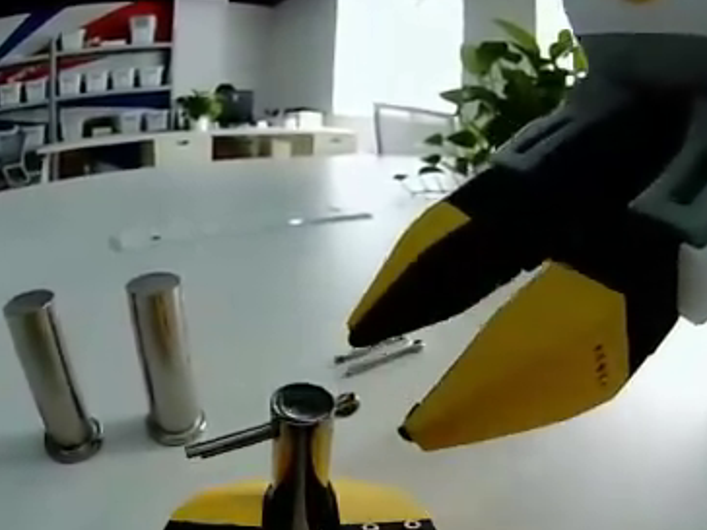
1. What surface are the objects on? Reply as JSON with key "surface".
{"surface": "white table"}
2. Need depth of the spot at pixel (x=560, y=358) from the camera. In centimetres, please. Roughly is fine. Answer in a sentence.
The image puts the spot at pixel (x=560, y=358) at a depth of 7 centimetres.
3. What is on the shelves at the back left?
White bins or boxes
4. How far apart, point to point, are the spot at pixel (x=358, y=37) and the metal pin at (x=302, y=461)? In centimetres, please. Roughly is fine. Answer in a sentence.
The distance separating the spot at pixel (x=358, y=37) and the metal pin at (x=302, y=461) is roughly 449 centimetres.
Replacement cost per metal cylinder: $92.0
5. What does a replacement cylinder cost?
$92.0
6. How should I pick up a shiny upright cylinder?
Grip it firmly around its sides and lift it straight up, as the smooth metal may slip.
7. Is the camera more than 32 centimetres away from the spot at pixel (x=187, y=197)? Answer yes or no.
yes
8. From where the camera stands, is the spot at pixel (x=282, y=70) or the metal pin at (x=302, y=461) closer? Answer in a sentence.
Between the spot at pixel (x=282, y=70) and the metal pin at (x=302, y=461), the one that comes first in depth is the metal pin at (x=302, y=461).
